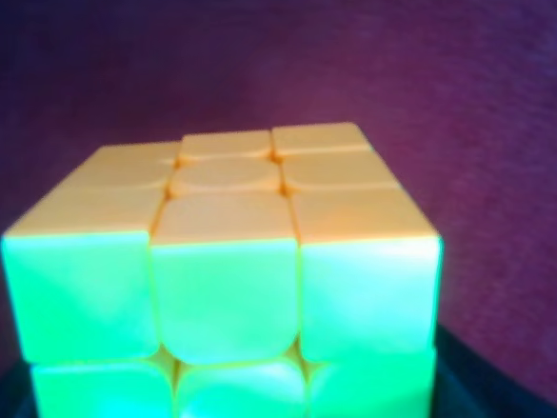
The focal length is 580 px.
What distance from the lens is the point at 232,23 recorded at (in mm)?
211

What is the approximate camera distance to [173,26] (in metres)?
0.210

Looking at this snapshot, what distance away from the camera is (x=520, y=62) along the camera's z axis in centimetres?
21.8

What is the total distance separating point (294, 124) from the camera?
0.218m

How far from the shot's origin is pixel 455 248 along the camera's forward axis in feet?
0.756

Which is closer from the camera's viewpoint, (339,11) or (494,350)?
(339,11)

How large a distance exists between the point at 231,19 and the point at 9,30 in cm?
7.8

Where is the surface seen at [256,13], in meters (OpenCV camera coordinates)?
(-0.008, -0.070, 0.211)

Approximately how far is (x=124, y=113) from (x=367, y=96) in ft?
0.294

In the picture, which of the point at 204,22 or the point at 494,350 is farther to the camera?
the point at 494,350

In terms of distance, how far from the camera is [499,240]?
23.1 centimetres

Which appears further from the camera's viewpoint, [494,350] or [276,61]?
[494,350]

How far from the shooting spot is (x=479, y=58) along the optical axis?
8.55 inches

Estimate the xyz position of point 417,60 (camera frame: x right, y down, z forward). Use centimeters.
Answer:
(5.1, -5.4, 21.6)

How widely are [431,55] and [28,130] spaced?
5.90 inches

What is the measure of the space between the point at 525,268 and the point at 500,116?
0.061 metres

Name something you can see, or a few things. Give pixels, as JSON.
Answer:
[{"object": "cube", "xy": [228, 279]}]

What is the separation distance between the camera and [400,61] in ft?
0.709
